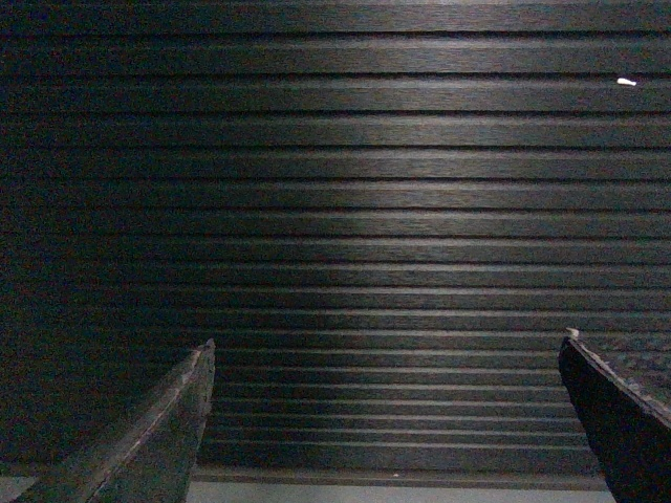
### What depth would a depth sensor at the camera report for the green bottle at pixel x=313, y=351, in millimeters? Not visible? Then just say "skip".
skip

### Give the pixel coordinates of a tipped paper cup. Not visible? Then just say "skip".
skip

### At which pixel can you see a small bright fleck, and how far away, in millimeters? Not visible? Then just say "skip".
x=626, y=81, 261 mm

